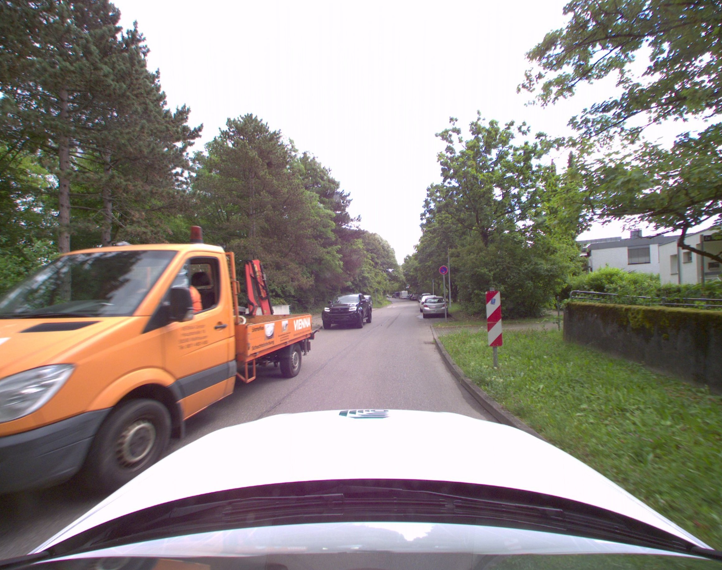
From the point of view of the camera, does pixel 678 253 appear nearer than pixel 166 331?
No

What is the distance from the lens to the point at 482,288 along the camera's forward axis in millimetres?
15294

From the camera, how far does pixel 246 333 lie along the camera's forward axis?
172 inches

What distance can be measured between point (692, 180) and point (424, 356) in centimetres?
558

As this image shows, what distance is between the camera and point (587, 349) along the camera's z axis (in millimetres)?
6409

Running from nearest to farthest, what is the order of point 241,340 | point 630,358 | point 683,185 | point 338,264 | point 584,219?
point 241,340 < point 683,185 < point 630,358 < point 584,219 < point 338,264

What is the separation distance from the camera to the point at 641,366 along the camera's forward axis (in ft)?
16.4

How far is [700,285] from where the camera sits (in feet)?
21.3

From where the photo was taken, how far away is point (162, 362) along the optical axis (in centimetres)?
285

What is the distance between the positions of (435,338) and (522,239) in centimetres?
703

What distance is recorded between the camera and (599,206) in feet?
19.0

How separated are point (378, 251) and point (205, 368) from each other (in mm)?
71263

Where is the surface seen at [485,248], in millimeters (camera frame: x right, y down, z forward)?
(6358, -1807, 15597)

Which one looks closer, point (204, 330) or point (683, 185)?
point (204, 330)

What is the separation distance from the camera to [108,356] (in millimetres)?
2460

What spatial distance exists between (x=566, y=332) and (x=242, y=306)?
7.44 m

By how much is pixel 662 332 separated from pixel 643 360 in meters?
0.65

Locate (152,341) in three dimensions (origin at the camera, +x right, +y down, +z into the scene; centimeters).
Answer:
(-193, 52, 279)

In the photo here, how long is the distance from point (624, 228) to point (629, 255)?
27161 millimetres

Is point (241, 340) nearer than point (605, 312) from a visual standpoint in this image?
Yes

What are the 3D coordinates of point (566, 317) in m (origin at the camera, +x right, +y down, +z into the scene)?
(5.04, 0.80, 7.46)

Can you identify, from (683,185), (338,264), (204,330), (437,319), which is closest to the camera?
(204,330)

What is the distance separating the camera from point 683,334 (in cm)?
429
